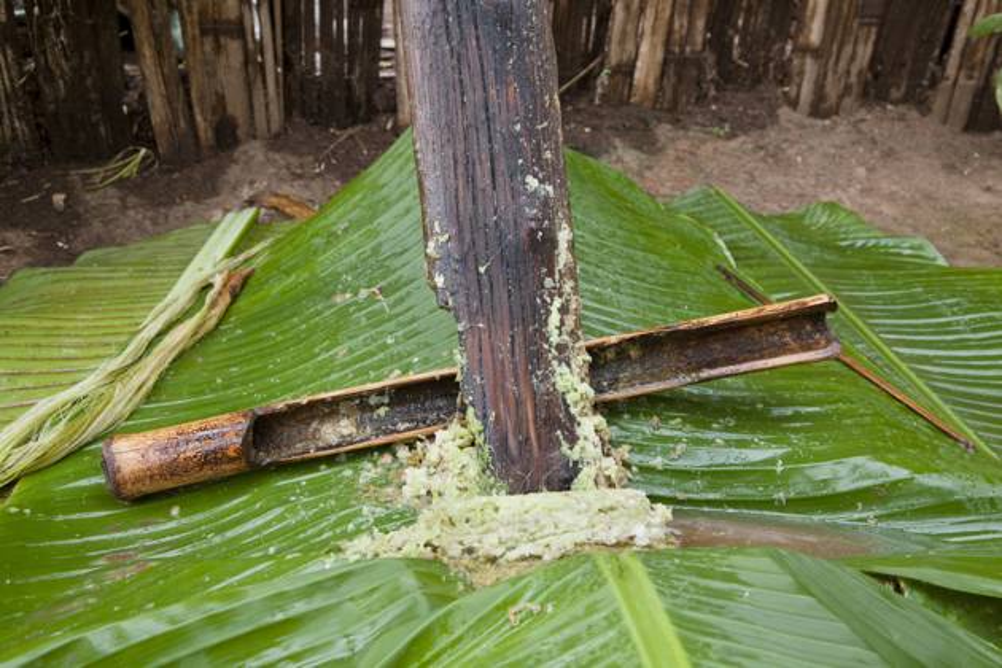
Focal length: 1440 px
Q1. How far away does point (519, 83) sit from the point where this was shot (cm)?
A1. 93.7 centimeters

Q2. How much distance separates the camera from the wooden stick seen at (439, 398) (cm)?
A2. 106.2 centimeters

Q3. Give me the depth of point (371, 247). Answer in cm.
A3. 135.2 centimeters

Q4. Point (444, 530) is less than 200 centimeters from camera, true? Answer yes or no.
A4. yes

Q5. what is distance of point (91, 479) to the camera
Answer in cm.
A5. 113.2 centimeters

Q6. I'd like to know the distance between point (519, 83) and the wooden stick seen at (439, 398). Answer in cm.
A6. 25.2 centimeters

